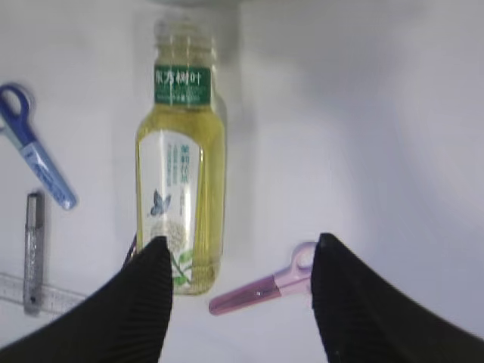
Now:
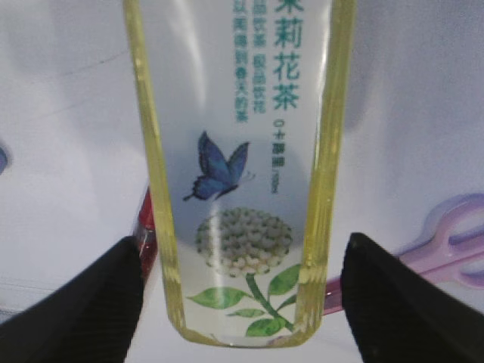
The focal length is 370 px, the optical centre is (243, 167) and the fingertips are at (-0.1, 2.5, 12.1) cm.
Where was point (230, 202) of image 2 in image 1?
[164, 217]
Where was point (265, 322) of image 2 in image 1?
[177, 278]
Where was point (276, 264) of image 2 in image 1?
[182, 247]
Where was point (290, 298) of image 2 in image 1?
[188, 266]
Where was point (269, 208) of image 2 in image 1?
[179, 221]
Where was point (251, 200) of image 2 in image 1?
[172, 217]
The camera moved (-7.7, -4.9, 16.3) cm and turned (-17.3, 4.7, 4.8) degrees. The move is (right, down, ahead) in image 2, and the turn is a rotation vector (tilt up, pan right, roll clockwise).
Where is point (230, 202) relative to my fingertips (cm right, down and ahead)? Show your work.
Same point in image 1: (164, 217)
Lens distortion: small
With the camera's turn undone = (164, 217) rotated by (17.3, -4.7, -4.8) degrees = (131, 112)
Shift in x = 131 - 230 = -99 px
Pixels from centre = 131 - 243 = -112 px
Depth = (focal length * move right - pixels from centre * move ahead) / shift = (370 * (-7.7) - (-112) * 16.3) / (-99) = (-2849 - (-1825.6)) / (-99) = -1023.4 / (-99) = 10.3 cm
Right of the camera = (x - centre x) * depth / focal length = (230 - 243) * 10.3 / 370 = -0.4 cm
Down from the camera = (y - centre y) * depth / focal length = (202 - 167) * 10.3 / 370 = 1.0 cm
Offset = (right, down, depth) - fingertips = (-0.4, 1.0, 10.3) - (-0.1, 2.5, 12.1) = (-0.3, -1.5, -1.8) cm
Between the fingers? no
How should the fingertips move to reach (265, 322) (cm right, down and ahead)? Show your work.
Same point in image 1: (177, 278)
Lens distortion: small
With the camera's turn undone = (177, 278) rotated by (17.3, -4.7, -4.8) degrees = (153, 170)
Shift in y = 170 - 322 = -152 px
Pixels from centre = 170 - 167 = 3 px
Depth = (focal length * move down - pixels from centre * move ahead) / shift = (370 * (-4.9) - 3 * 16.3) / (-152) = (-1813 - 48.9) / (-152) = -1861.9 / (-152) = 12.2 cm
Right of the camera = (x - centre x) * depth / focal length = (265 - 243) * 12.2 / 370 = 0.7 cm
Down from the camera = (y - centre y) * depth / focal length = (322 - 167) * 12.2 / 370 = 5.1 cm
Offset = (right, down, depth) - fingertips = (0.7, 5.1, 12.2) - (-0.1, 2.5, 12.1) = (0.8, 2.6, 0.1) cm
Between the fingers? no
